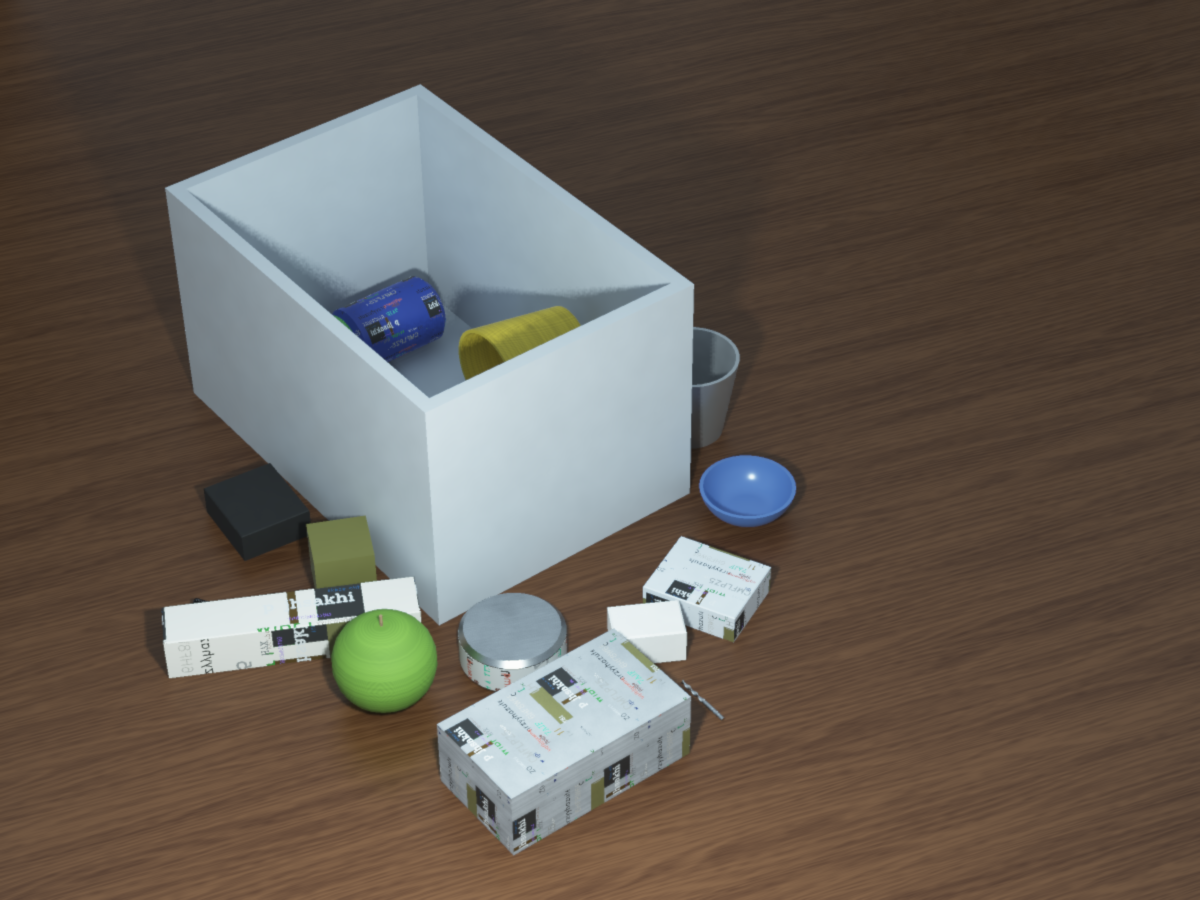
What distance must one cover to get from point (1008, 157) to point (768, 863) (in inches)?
37.92

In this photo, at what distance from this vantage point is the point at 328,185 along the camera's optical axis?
2.240 meters

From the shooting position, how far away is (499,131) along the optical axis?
2606 millimetres

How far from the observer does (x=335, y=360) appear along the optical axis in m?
2.006

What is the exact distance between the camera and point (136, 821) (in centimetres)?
189.6

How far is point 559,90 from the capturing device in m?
2.665

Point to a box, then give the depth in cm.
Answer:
(257,511), 211.9 cm

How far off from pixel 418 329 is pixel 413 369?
3.9 cm

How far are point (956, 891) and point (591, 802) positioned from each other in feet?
0.899

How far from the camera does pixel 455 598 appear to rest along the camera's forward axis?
6.723 ft

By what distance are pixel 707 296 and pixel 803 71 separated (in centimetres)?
41.1

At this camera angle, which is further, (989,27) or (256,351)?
(989,27)

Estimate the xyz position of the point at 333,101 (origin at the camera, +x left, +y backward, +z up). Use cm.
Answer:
(27.6, -265.2, 36.1)

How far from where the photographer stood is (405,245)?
2.338m

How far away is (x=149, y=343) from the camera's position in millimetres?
2340

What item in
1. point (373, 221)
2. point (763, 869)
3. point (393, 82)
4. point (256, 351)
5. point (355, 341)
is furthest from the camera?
point (393, 82)

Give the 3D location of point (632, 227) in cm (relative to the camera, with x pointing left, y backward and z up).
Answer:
(-3.1, -247.5, 21.5)
